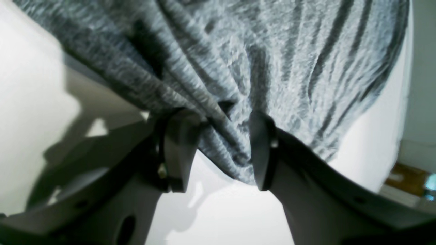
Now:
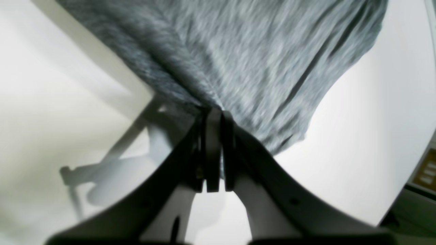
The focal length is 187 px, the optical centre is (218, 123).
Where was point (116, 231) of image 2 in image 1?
on the gripper
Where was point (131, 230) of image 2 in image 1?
on the gripper
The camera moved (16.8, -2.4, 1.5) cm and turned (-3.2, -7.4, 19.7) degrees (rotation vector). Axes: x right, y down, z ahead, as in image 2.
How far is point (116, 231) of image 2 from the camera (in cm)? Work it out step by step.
Match in image 1: it moves with the camera, so can't triangulate
Depth by eye ≈ 4.5 cm
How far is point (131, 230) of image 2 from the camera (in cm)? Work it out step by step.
Match in image 1: it moves with the camera, so can't triangulate
Depth by eye ≈ 4.5 cm
